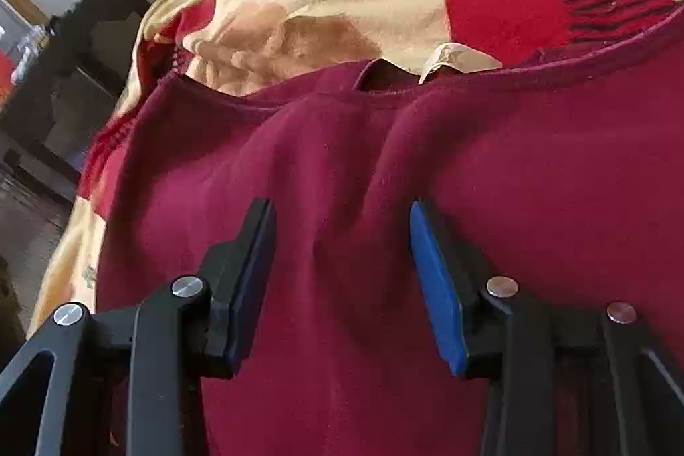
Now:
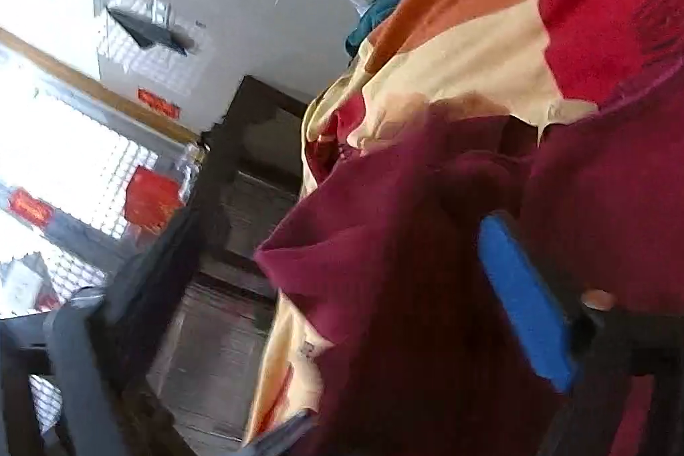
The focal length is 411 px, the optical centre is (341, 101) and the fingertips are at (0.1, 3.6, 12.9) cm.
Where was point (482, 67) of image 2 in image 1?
out of view
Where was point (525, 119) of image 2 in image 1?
[396, 62]
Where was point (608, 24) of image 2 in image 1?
out of view
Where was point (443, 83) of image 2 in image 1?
[311, 0]
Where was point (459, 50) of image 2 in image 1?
out of view
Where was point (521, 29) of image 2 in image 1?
out of view
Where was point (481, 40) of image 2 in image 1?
out of view
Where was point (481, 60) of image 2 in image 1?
out of view
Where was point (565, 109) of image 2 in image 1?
[462, 56]
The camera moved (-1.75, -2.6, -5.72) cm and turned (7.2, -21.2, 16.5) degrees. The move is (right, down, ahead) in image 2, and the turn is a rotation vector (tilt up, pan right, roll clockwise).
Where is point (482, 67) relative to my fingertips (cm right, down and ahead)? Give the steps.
Same point in image 1: out of view, so can't triangulate
Depth by eye ≈ 31.1 cm
Right of the camera ≈ 11.1 cm
Down from the camera ≈ -2.7 cm
From the fingertips = (right, down, depth) − fingertips = (11.1, -2.7, 31.1) − (0.1, 3.6, 12.9) = (11.0, -6.3, 18.2) cm
Between the fingers? no
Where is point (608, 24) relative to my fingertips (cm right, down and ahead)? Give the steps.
Same point in image 1: out of view, so can't triangulate
Depth by eye ≈ 21.7 cm
Right of the camera ≈ 16.8 cm
Down from the camera ≈ -4.9 cm
From the fingertips = (right, down, depth) − fingertips = (16.8, -4.9, 21.7) − (0.1, 3.6, 12.9) = (16.7, -8.5, 8.8) cm
Between the fingers? no
